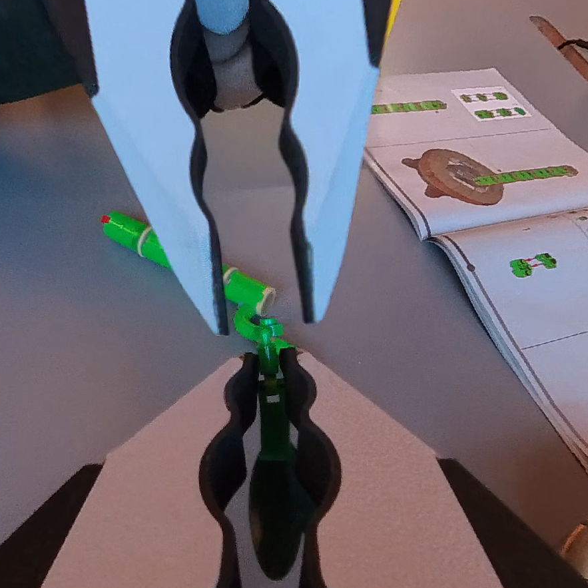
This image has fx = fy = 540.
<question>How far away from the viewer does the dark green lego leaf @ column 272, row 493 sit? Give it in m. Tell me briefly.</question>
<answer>Around 0.132 metres.</answer>
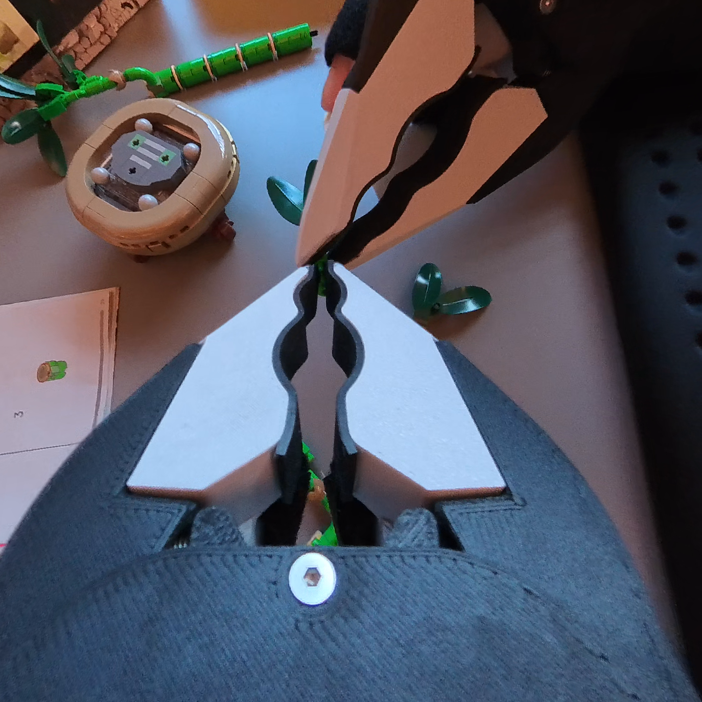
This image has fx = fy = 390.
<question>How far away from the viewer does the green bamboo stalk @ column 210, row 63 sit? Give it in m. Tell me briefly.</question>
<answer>Around 0.271 metres.</answer>
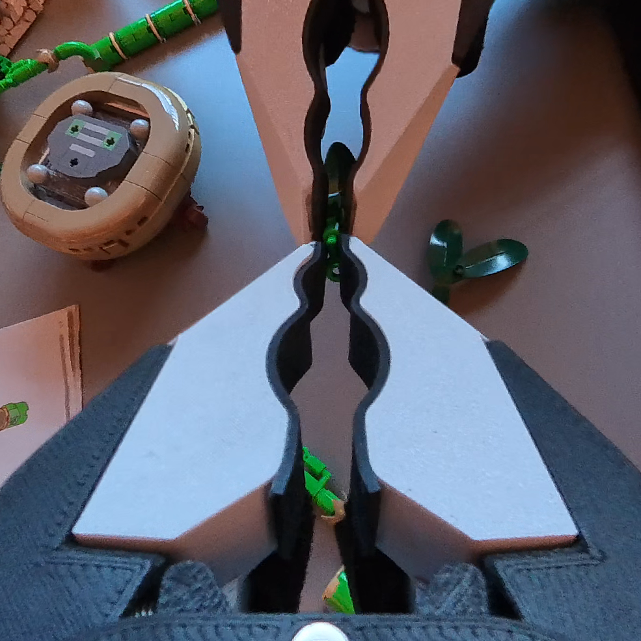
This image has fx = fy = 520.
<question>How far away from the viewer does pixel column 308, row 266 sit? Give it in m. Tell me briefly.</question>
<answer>Around 0.119 metres.</answer>
